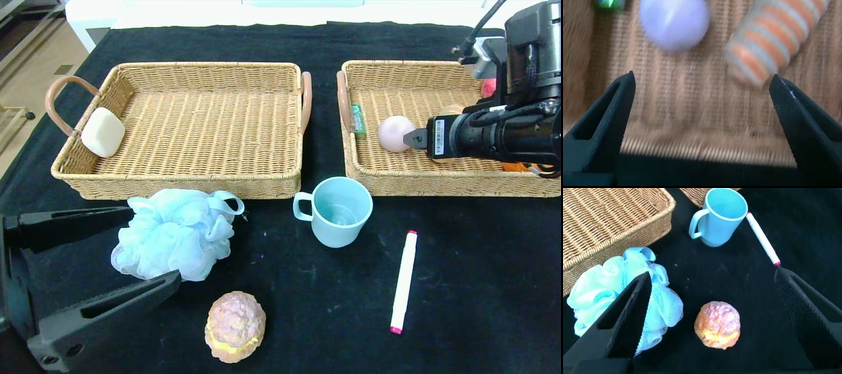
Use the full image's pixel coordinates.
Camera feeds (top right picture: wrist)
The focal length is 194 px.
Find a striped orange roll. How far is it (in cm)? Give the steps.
Location: (778, 30)
Opposite edges: (752, 6), (804, 41)
Size in the image = sqrt((804 - 752)^2 + (41 - 6)^2) = 63 px
Physical size ≈ 6.4 cm
Distance = focal length * physical size / size in the image = 194 * 6.4 / 63 = 19.7 cm
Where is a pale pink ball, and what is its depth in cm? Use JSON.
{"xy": [673, 14], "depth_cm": 17.3}
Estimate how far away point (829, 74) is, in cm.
22.3
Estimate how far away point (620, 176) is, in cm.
21.5
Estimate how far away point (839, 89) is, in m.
0.222
